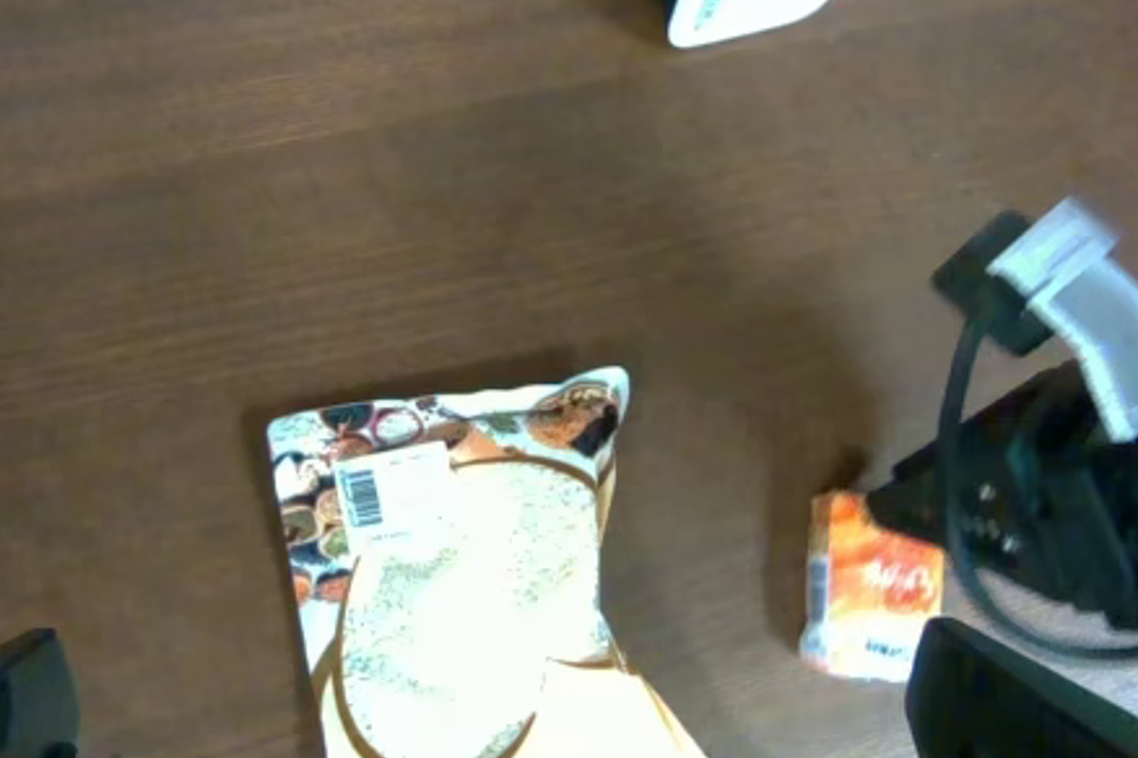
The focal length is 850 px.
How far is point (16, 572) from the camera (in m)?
0.347
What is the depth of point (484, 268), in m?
0.391
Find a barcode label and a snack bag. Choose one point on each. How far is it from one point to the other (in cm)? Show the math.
Barcode label: at (388, 484), depth ≈ 35.8 cm
Snack bag: at (874, 569), depth ≈ 35.7 cm
Offset across the image ≈ 21.0 cm
Depth offset = 35.8 - 35.7 = 0.1 cm
Straight-line distance = sqrt(offset across the image^2 + depth offset^2) = sqrt(21.0^2 + 0.1^2) = 21.0 cm
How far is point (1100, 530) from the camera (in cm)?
26.2
